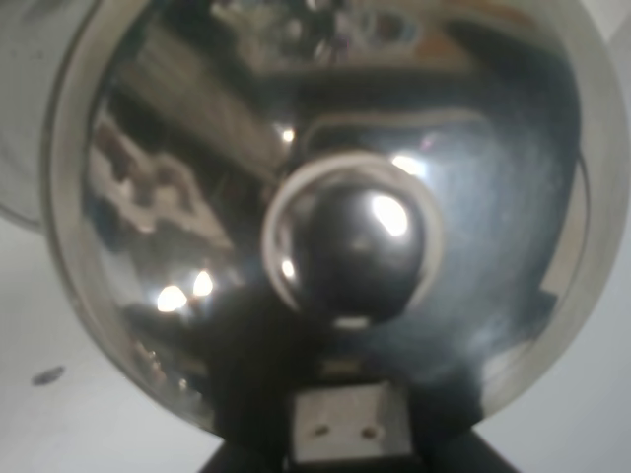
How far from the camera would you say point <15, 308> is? 23.2 cm
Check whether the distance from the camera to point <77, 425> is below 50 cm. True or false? true
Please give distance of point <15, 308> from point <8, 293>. 1.0 cm
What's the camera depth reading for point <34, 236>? 21.4 cm
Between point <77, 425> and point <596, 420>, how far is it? 31.1 cm
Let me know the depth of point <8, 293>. 22.5 cm
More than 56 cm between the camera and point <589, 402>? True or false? false
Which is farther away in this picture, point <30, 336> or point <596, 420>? point <596, 420>
